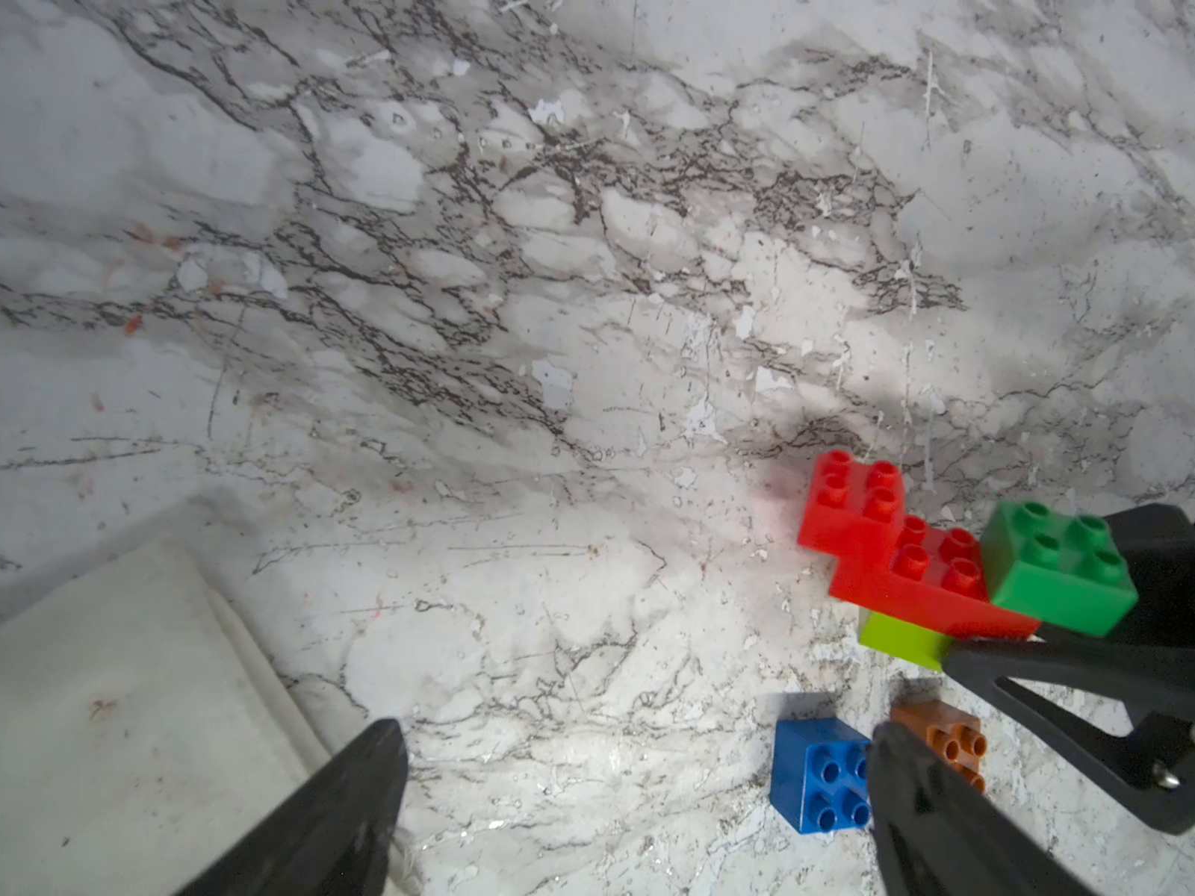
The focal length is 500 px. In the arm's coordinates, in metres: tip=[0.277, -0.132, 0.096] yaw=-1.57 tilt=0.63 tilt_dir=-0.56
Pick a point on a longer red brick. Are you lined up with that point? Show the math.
Longer red brick: at (933, 578)
Where the gripper would land, going straight down: (543, 625)
Error right in the image ≈ 0.118 m
Error up in the image ≈ 0.017 m
Image right, in the arm's axes = (cos(yaw), sin(yaw)) = (cos(-1.57), sin(-1.57)) = (0.001, -1.000)
Image up, in the arm's axes = (-sin(yaw), cos(yaw)) = (1.000, 0.001)
Move = error right × image right + error up × image up = 0.118 × (0.001, -1.000) + 0.017 × (1.000, 0.001) = (0.017, -0.118) m
New position = tip + move = (0.277, -0.132) + (0.017, -0.118) = (0.294, -0.250) m
Distance to move = √(0.017² + (-0.118)²) = 0.119 m
Lined up (within 0.02 m)? 0.119 ≥ 0.02, so no
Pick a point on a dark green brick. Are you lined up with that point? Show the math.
Dark green brick: at (1057, 567)
Where the gripper would land, going straight down: (543, 625)
Error right in the image ≈ 0.137 m
Error up in the image ≈ 0.022 m
Image right, in the arm's axes = (cos(yaw), sin(yaw)) = (cos(-1.57), sin(-1.57)) = (0.001, -1.000)
Image up, in the arm's axes = (-sin(yaw), cos(yaw)) = (1.000, 0.001)
Move = error right × image right + error up × image up = 0.137 × (0.001, -1.000) + 0.022 × (1.000, 0.001) = (0.022, -0.137) m
New position = tip + move = (0.277, -0.132) + (0.022, -0.137) = (0.299, -0.269) m
Distance to move = √(0.022² + (-0.137)²) = 0.139 m
Lined up (within 0.02 m)? 0.139 ≥ 0.02, so no
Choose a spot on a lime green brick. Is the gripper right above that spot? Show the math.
Lime green brick: at (904, 640)
Where the gripper would land, going straight down: (543, 625)
Error right in the image ≈ 0.118 m
Error up in the image ≈ -0.005 m
Image right, in the arm's axes = (cos(yaw), sin(yaw)) = (cos(-1.57), sin(-1.57)) = (0.001, -1.000)
Image up, in the arm's axes = (-sin(yaw), cos(yaw)) = (1.000, 0.001)
Move = error right × image right + error up × image up = 0.118 × (0.001, -1.000) + (-0.005) × (1.000, 0.001) = (-0.005, -0.118) m
New position = tip + move = (0.277, -0.132) + (-0.005, -0.118) = (0.272, -0.250) m
Distance to move = √((-0.005)² + (-0.118)²) = 0.118 m
Lined up (within 0.02 m)? 0.118 ≥ 0.02, so no
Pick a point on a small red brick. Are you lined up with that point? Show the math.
Small red brick: at (852, 496)
Where the gripper would land, going straight down: (543, 625)
Error right in the image ≈ 0.096 m
Error up in the image ≈ 0.042 m
Image right, in the arm's axes = (cos(yaw), sin(yaw)) = (cos(-1.57), sin(-1.57)) = (0.001, -1.000)
Image up, in the arm's axes = (-sin(yaw), cos(yaw)) = (1.000, 0.001)
Move = error right × image right + error up × image up = 0.096 × (0.001, -1.000) + 0.042 × (1.000, 0.001) = (0.042, -0.096) m
New position = tip + move = (0.277, -0.132) + (0.042, -0.096) = (0.319, -0.228) m
Distance to move = √(0.042² + (-0.096)²) = 0.105 m
Lined up (within 0.02 m)? 0.105 ≥ 0.02, so no
